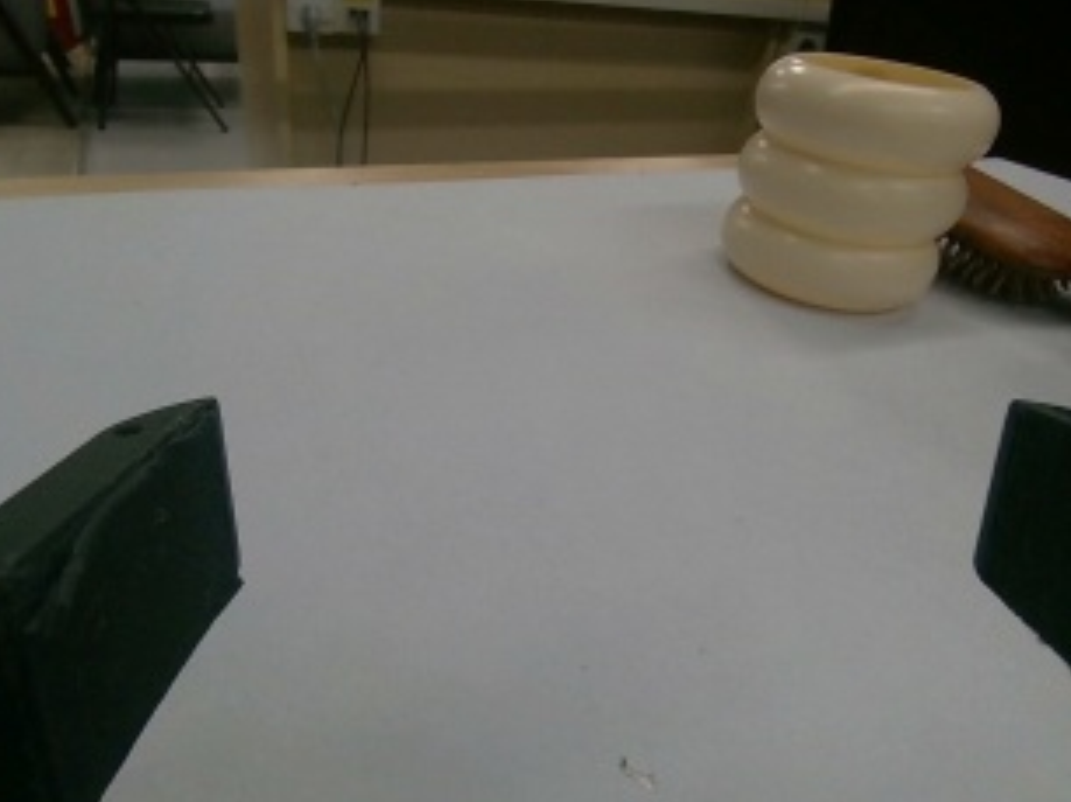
Any idea how far the brush at x=1037, y=246 is from the cup at x=859, y=180, in centimeters? -> Best guess: 11.6 cm.
At what distance from the camera does the brush appear, in centimeters? -> Around 36.5 cm.
I'm curious how wide the cup is. In centimeters, please. -> About 10.0 cm, judging by the image.
